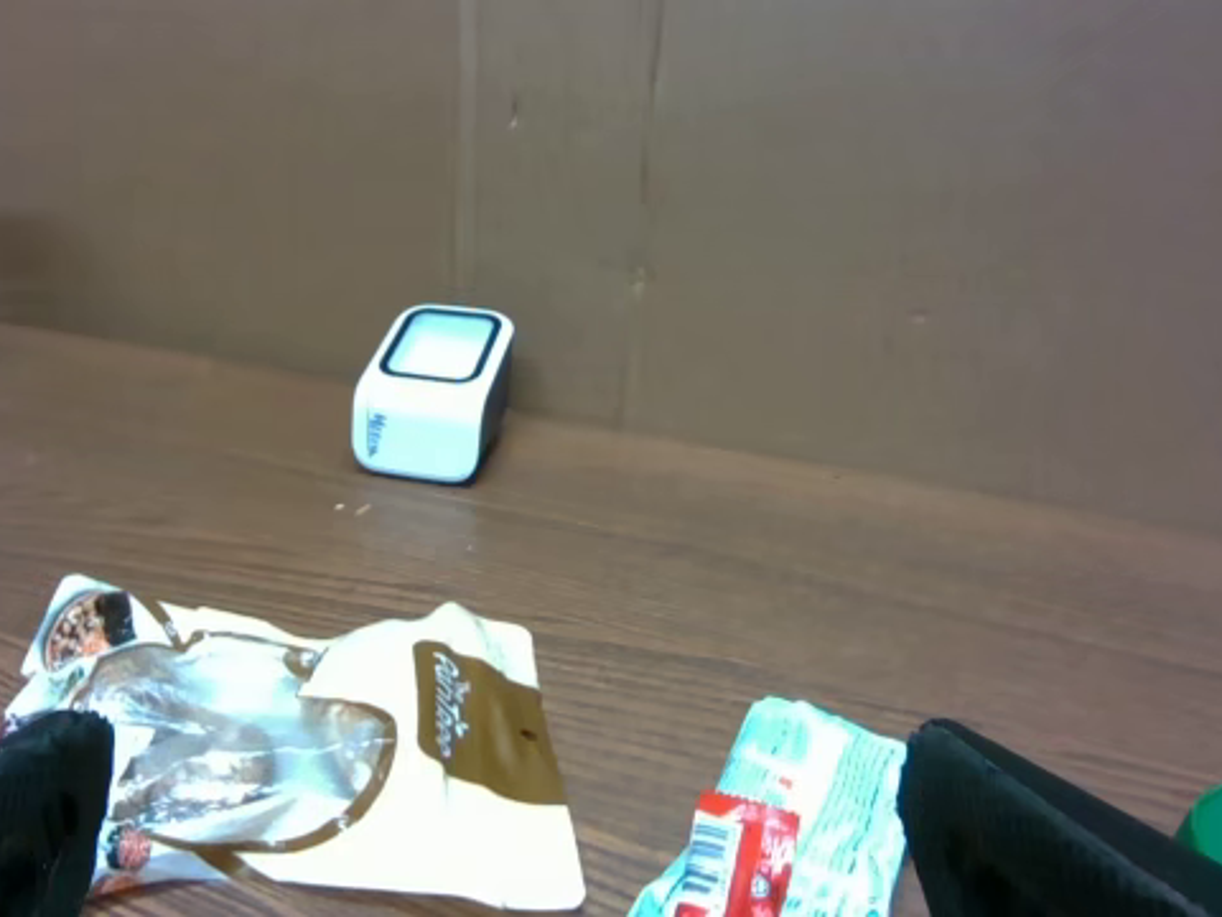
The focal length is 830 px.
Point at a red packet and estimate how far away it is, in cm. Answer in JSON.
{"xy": [747, 831], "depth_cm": 27.8}
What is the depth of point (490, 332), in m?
0.595
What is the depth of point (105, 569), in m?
0.455
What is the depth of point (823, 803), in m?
0.289
